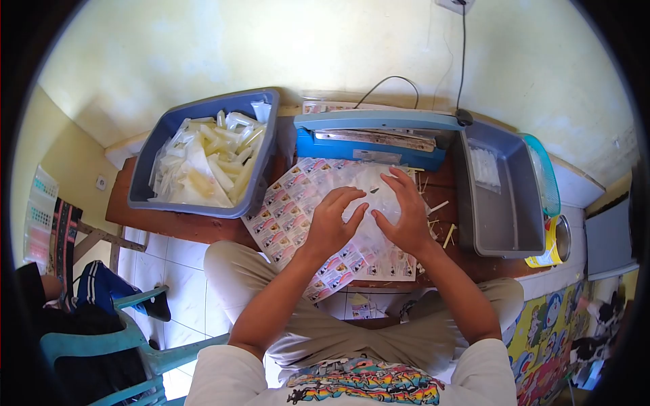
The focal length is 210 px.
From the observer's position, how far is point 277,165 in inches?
22.47

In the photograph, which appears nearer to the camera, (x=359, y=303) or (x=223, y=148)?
(x=223, y=148)

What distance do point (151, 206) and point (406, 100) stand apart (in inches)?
29.14

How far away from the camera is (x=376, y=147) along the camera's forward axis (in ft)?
1.61

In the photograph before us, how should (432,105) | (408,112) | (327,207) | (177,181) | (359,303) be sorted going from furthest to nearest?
(359,303) > (432,105) > (177,181) > (408,112) > (327,207)

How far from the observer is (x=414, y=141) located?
46.9 centimetres

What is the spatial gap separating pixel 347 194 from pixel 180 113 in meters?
0.64

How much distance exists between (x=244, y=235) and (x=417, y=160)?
0.50 metres

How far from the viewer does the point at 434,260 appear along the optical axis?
0.34 meters

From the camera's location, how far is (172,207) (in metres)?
0.40

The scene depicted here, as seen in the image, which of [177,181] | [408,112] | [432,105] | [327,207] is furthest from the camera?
[432,105]

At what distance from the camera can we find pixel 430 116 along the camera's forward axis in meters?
0.39

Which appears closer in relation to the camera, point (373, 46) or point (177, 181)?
point (373, 46)

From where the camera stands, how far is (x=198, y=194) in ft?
1.48

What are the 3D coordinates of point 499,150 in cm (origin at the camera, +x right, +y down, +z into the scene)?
(60.2, -21.1, 51.8)

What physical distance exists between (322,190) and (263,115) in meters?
0.28

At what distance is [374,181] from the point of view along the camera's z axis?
501 mm

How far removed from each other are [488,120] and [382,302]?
2.507ft

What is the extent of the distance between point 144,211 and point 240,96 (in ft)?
1.85

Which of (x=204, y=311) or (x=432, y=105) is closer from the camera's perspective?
(x=432, y=105)

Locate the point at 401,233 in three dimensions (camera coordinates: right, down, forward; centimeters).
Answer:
(13.2, 4.0, 35.7)

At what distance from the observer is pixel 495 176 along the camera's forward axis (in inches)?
19.71

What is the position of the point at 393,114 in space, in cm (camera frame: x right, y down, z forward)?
(14.3, -21.1, 40.2)
